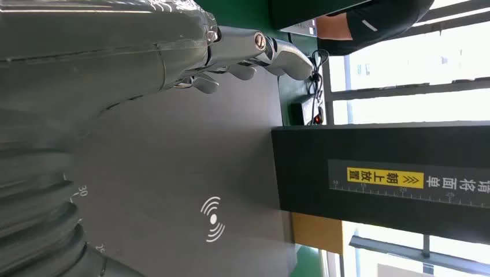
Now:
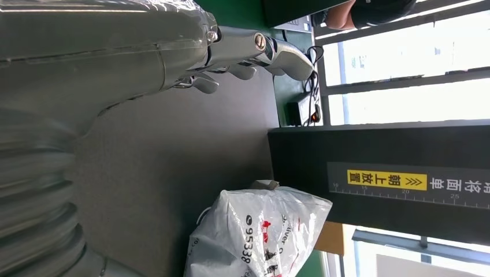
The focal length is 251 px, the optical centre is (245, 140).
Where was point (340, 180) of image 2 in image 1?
[340, 178]
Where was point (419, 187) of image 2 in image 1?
[416, 185]
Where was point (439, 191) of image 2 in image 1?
[435, 189]
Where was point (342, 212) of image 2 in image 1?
[340, 209]
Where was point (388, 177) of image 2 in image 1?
[386, 175]
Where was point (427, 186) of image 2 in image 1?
[423, 184]
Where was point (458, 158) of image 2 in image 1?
[454, 157]
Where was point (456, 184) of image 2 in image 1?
[452, 182]
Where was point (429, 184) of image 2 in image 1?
[426, 183]
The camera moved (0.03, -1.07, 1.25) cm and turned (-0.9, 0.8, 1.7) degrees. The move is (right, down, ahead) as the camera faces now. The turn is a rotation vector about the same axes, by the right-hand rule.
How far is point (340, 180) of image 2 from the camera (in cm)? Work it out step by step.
Match in image 1: (340, 178)
Lens distortion: small
With the camera's turn undone = (340, 178) rotated by (0.9, -0.8, -1.7) degrees = (337, 171)
Parallax in y = 171 - 180 = -9 px, too small to triangulate
Estimated depth ≈ 32.8 cm
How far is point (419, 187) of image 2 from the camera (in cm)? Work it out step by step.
Match in image 1: (416, 185)
Lens distortion: small
With the camera's turn undone = (416, 185) rotated by (0.9, -0.8, -1.7) degrees = (412, 176)
Parallax in y = 176 - 187 = -11 px
Pixels from centre = 176 - 140 = 36 px
Depth = (focal length * move down - pixels from centre * move ahead) / parallax = (251 * (-1.07) - 36 * 1.25) / (-11) = (-268.57 - 45) / (-11) = -313.57 / (-11) = 28.5 cm
